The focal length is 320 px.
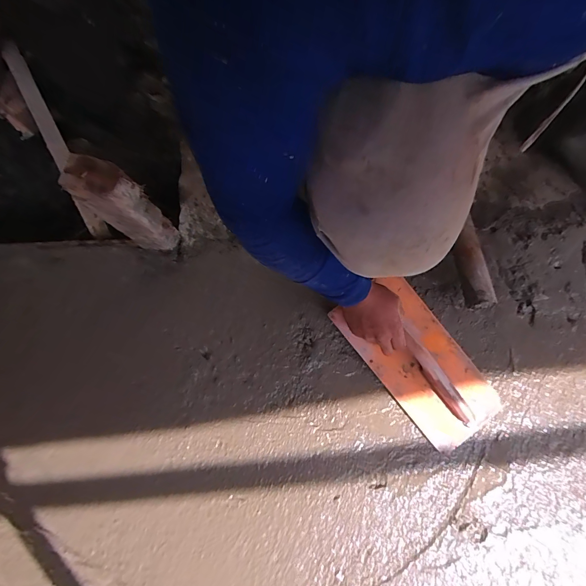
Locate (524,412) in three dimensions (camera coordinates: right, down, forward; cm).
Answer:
(43.6, 22.5, 61.0)

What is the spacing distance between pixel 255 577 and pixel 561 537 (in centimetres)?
54.3

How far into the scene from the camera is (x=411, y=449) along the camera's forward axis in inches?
23.75

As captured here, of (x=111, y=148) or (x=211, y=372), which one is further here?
(x=111, y=148)

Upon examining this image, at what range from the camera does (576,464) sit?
1.925 ft

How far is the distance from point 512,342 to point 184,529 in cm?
71.8

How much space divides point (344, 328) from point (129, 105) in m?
0.775

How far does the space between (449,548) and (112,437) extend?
647mm

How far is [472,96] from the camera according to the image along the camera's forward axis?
1.087ft

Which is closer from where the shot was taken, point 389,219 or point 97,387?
point 389,219

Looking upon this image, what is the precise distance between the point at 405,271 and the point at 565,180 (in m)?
0.608

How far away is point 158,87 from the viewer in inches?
29.70

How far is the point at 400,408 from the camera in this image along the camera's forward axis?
0.616 m

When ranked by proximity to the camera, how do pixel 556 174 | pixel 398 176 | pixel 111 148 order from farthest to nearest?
pixel 111 148 → pixel 556 174 → pixel 398 176

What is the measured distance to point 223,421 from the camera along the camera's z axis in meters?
0.625

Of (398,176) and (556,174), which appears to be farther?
(556,174)

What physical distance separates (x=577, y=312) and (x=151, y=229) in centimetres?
83.7

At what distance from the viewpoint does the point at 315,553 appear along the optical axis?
1.872ft

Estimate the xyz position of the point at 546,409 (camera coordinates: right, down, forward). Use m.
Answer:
(0.476, 0.221, 0.609)

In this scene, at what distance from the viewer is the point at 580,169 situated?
682 millimetres

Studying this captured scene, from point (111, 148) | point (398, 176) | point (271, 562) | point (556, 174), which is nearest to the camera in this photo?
point (398, 176)

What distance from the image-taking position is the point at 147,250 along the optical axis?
709 mm

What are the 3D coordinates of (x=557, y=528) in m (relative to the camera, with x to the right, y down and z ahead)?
(0.466, 0.416, 0.568)
